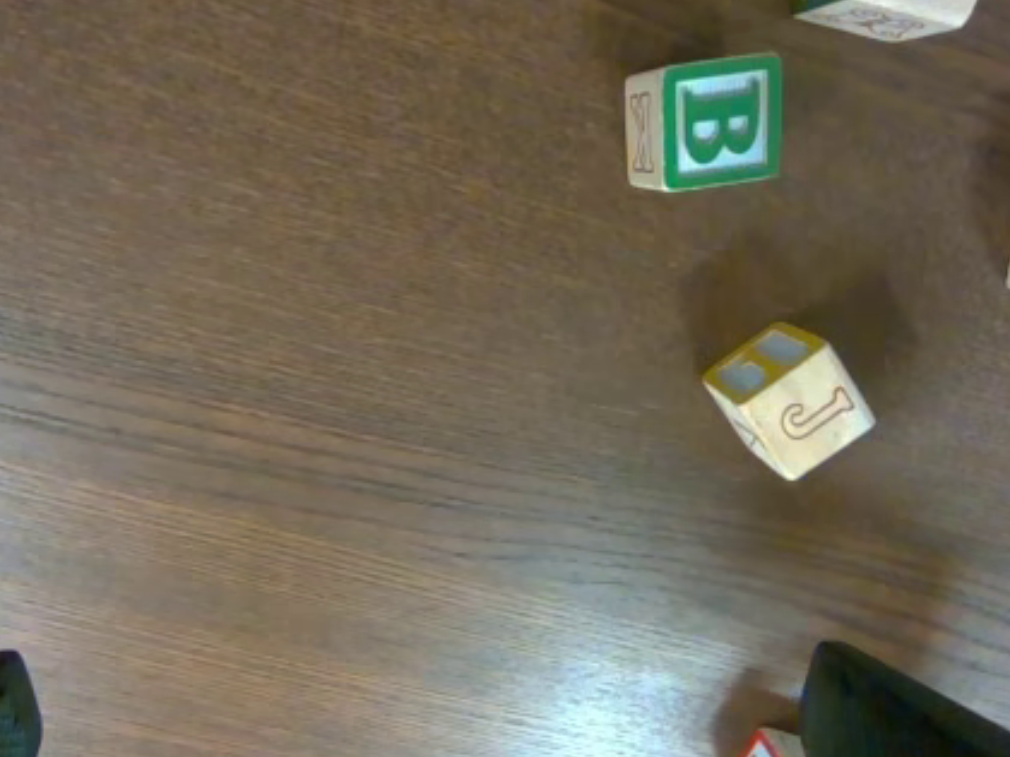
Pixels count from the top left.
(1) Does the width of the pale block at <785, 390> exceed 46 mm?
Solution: no
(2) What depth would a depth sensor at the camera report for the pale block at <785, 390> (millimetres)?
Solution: 217 mm
